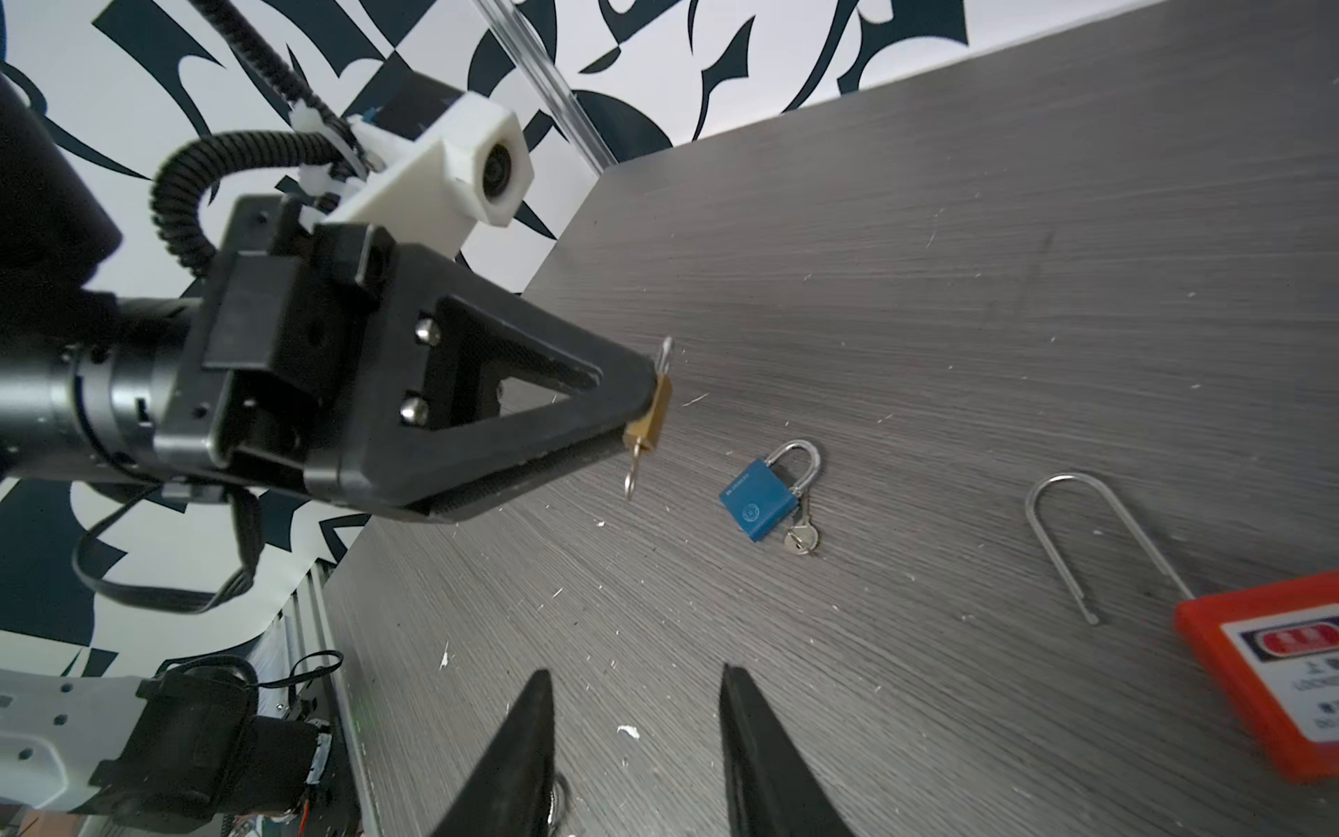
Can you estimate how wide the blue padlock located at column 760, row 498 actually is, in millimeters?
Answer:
36 mm
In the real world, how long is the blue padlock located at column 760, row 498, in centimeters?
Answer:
6.6 cm
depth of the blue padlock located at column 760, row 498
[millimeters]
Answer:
276 mm
